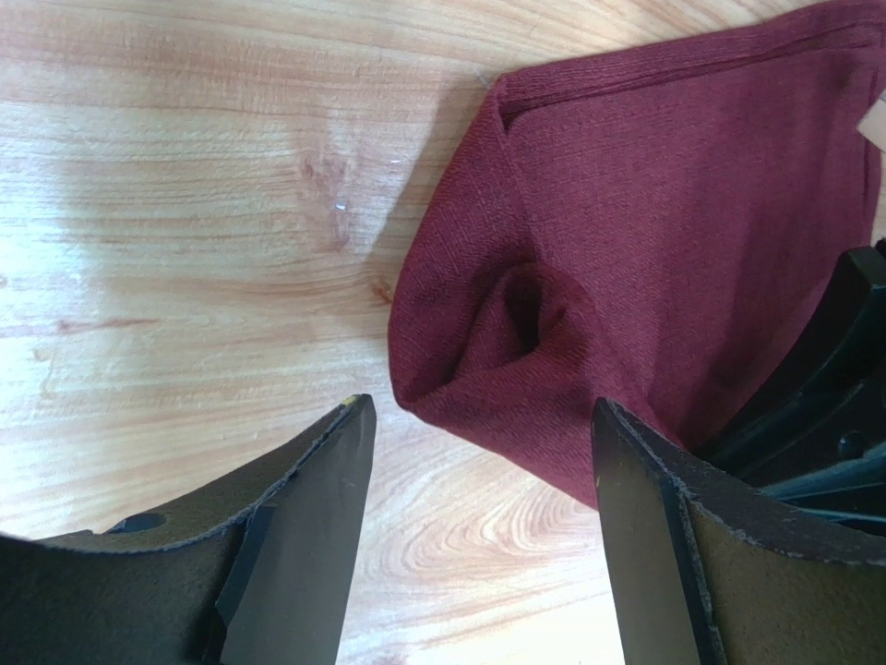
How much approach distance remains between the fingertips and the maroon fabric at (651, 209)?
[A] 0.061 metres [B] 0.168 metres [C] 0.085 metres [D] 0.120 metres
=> [C]
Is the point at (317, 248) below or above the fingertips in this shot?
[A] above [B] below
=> [A]
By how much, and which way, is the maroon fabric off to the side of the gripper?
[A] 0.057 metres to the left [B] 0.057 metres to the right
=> [B]
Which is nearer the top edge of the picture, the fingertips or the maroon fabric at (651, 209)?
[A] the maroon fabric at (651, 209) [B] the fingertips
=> [A]
